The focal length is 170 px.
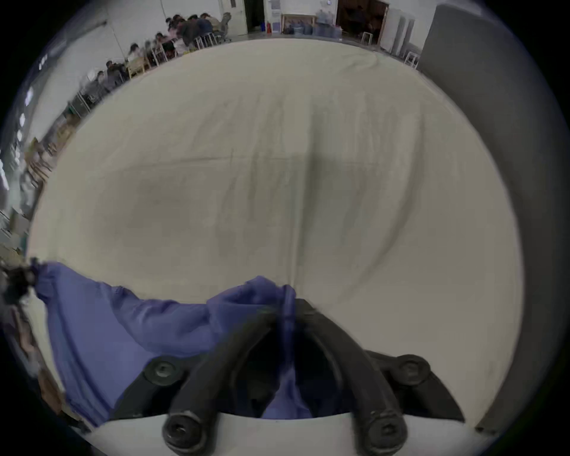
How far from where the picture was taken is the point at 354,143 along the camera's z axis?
0.174 m

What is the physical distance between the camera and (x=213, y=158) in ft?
0.521

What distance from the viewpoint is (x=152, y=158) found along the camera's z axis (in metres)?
0.163

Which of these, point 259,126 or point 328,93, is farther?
point 328,93

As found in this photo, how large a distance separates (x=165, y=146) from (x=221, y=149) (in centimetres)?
9.1

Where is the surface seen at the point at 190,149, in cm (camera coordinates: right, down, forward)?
(-11.1, -9.2, 16.4)

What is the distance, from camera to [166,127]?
0.610ft

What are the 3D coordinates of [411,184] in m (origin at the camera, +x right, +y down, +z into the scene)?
(0.157, -0.055, 0.167)

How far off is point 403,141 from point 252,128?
0.199m

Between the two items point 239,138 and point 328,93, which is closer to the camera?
point 239,138

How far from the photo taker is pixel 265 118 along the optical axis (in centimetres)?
17.9

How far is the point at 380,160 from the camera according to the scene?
173 mm

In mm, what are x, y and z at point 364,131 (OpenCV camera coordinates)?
(101, -122, 176)

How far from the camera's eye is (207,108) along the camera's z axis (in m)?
0.195

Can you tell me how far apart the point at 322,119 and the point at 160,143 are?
221 mm

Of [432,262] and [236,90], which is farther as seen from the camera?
[236,90]

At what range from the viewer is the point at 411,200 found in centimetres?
16.7

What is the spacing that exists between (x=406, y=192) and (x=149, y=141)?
14.27 inches

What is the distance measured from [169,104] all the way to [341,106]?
0.312 metres

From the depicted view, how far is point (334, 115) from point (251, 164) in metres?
0.130

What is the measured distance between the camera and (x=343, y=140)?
17.4 centimetres
